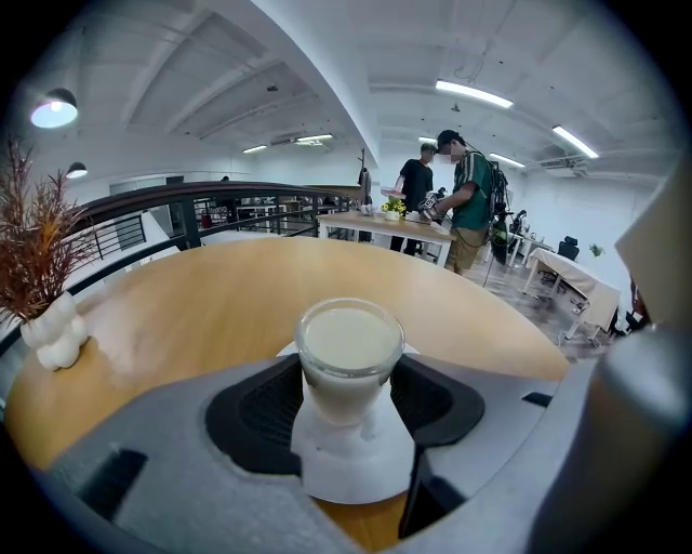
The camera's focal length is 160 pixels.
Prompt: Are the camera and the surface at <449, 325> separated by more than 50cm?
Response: No

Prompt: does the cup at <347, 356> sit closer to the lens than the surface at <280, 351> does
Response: Yes

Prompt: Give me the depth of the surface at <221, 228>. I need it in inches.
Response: ~28.8in

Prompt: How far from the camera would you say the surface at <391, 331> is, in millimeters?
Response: ~88mm

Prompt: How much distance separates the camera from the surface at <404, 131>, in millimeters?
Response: ~4066mm

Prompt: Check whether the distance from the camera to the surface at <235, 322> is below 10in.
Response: Yes

